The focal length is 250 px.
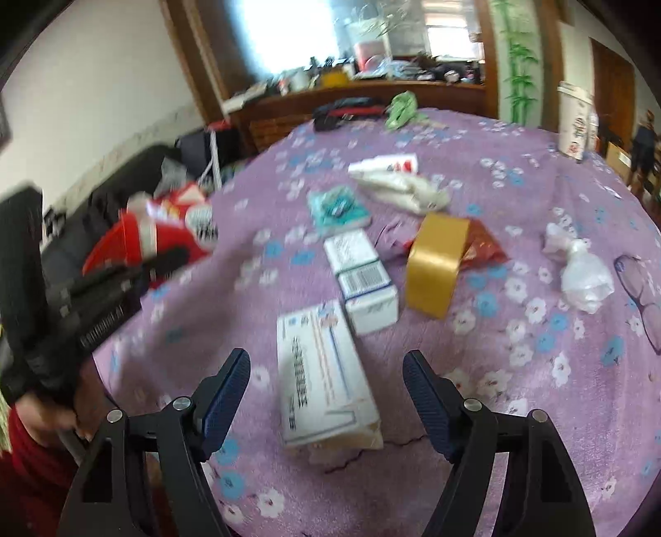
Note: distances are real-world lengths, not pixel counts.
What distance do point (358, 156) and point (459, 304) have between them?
0.330m

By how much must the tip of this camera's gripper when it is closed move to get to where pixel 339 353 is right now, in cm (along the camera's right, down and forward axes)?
(0.7, 0.5, 2.0)

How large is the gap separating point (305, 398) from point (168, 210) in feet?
0.600

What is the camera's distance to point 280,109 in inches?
35.95

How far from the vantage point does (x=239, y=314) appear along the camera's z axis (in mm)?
227

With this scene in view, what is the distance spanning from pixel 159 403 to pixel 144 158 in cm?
140.8

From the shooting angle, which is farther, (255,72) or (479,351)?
(255,72)

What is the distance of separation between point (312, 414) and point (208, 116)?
5.490ft

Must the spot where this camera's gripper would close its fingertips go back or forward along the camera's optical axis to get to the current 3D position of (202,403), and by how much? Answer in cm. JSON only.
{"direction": "back", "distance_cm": 5.6}

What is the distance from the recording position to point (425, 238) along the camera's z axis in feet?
0.493

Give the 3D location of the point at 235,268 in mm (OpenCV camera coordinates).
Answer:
(-101, -18, 271)

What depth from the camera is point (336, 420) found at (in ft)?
0.373

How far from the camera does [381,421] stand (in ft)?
0.469

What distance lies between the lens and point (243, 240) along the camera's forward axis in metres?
0.304

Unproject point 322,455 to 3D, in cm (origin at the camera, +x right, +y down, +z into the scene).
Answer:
(-0.2, 10.8, 13.5)

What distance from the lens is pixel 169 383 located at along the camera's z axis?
0.616ft

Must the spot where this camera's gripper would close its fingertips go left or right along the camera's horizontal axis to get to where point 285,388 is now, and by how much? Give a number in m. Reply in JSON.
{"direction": "left", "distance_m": 0.025}

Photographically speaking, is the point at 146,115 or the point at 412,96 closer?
the point at 412,96

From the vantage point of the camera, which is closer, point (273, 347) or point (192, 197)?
point (273, 347)

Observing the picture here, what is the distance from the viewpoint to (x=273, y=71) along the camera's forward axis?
940 mm

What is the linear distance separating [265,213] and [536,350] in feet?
1.134

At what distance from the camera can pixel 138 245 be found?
0.486 feet

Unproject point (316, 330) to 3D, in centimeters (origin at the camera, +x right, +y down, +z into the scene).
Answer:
(-0.7, 3.1, 17.3)

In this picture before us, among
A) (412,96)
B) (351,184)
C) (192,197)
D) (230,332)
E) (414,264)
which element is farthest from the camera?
(192,197)

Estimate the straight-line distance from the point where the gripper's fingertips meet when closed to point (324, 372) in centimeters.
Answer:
1.9

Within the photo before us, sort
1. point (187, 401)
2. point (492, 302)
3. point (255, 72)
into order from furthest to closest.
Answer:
point (255, 72)
point (492, 302)
point (187, 401)

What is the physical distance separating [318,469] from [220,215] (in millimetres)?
366
